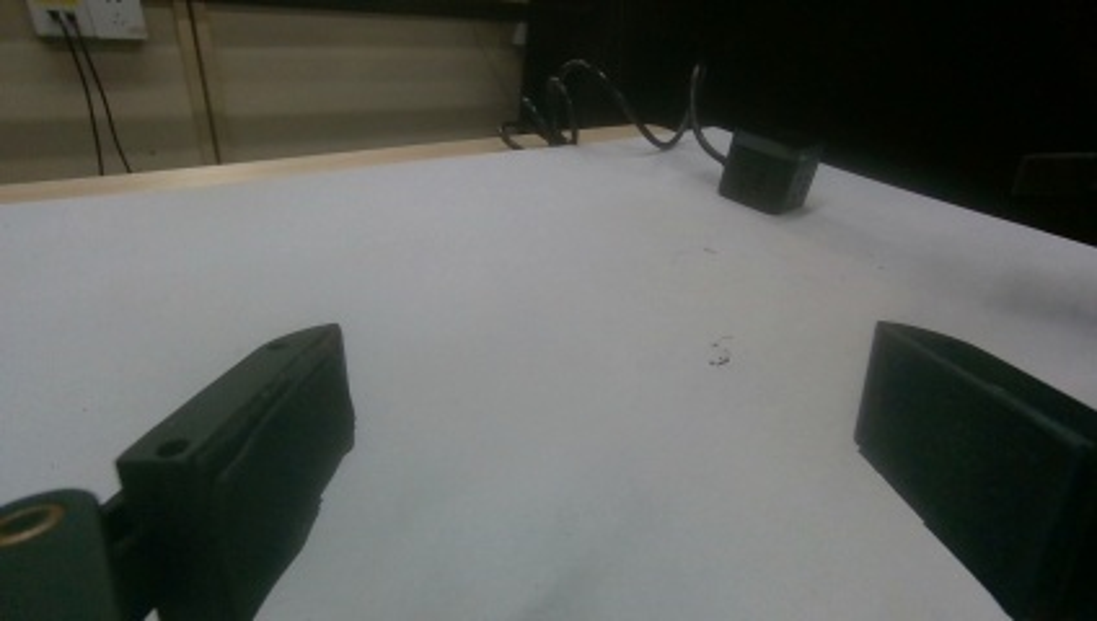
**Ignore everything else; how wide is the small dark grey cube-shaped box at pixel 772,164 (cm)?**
That'd be about 7.1 cm.

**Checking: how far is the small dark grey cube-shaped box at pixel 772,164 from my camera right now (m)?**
Close to 0.442 m.

